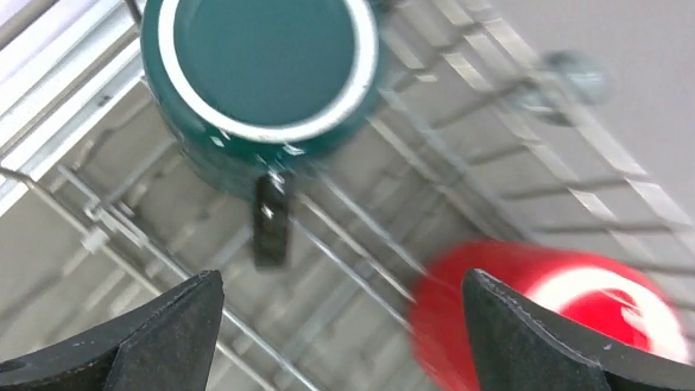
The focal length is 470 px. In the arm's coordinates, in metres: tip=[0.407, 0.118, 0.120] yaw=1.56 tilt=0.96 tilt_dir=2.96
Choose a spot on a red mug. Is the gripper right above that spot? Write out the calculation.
Red mug: pixel (591, 289)
Going straight down, the gripper lands at: (300, 270)
Offset right in the image ≈ 0.094 m
Offset up in the image ≈ -0.005 m
Image right, in the arm's axes = (cos(yaw), sin(yaw)) = (cos(1.56), sin(1.56)) = (0.011, 1.000)
Image up, in the arm's axes = (-sin(yaw), cos(yaw)) = (-1.000, 0.011)
Move = offset right × image right + offset up × image up = 0.094 × (0.011, 1.000) + (-0.005) × (-1.000, 0.011) = (0.006, 0.094) m
Target = tip + move = (0.407, 0.118) + (0.006, 0.094) = (0.413, 0.212) m
Distance to move = √(0.006² + 0.094²) = 0.094 m
Lined up (within 0.02 m)? 0.094 ≥ 0.02, so no
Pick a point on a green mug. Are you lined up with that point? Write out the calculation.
Green mug: pixel (261, 43)
Going straight down, the gripper lands at: (300, 270)
Offset right in the image ≈ -0.025 m
Offset up in the image ≈ 0.077 m
Image right, in the arm's axes = (cos(yaw), sin(yaw)) = (cos(1.56), sin(1.56)) = (0.011, 1.000)
Image up, in the arm's axes = (-sin(yaw), cos(yaw)) = (-1.000, 0.011)
Move = offset right × image right + offset up × image up = -0.025 × (0.011, 1.000) + 0.077 × (-1.000, 0.011) = (-0.077, -0.024) m
Target = tip + move = (0.407, 0.118) + (-0.077, -0.024) = (0.330, 0.094) m
Distance to move = √((-0.077)² + (-0.024)²) = 0.081 m
Lined up (within 0.02 m)? 0.081 ≥ 0.02, so no
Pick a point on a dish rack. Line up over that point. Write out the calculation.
Dish rack: pixel (84, 215)
Going straight down, the gripper lands at: (300, 270)
Offset right in the image ≈ -0.104 m
Offset up in the image ≈ 0.027 m
Image right, in the arm's axes = (cos(yaw), sin(yaw)) = (cos(1.56), sin(1.56)) = (0.011, 1.000)
Image up, in the arm's axes = (-sin(yaw), cos(yaw)) = (-1.000, 0.011)
Move = offset right × image right + offset up × image up = -0.104 × (0.011, 1.000) + 0.027 × (-1.000, 0.011) = (-0.028, -0.104) m
Target = tip + move = (0.407, 0.118) + (-0.028, -0.104) = (0.379, 0.014) m
Distance to move = √((-0.028)² + (-0.104)²) = 0.108 m
Lined up before moving (within 0.02 m)? 0.108 ≥ 0.02, so no
